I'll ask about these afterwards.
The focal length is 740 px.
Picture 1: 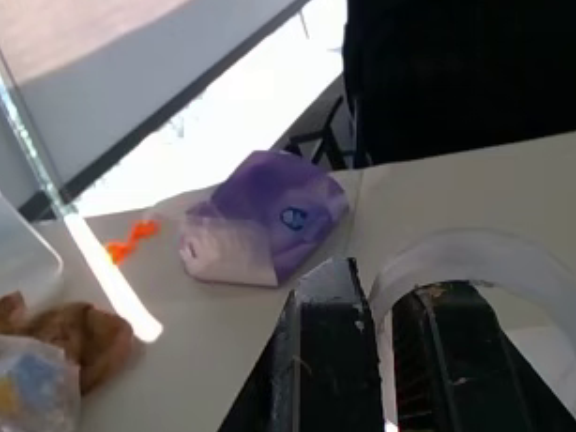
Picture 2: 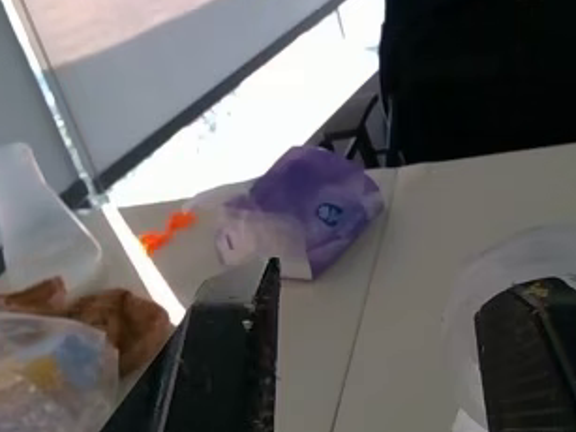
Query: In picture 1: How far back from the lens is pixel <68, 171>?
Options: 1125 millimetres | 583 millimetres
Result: 1125 millimetres
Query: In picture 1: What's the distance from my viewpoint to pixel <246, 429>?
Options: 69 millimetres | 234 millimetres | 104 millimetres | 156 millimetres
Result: 69 millimetres
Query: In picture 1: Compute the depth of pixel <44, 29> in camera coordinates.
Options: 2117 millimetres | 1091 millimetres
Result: 1091 millimetres
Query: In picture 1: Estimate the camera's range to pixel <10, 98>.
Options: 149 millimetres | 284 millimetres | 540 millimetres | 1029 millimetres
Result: 1029 millimetres
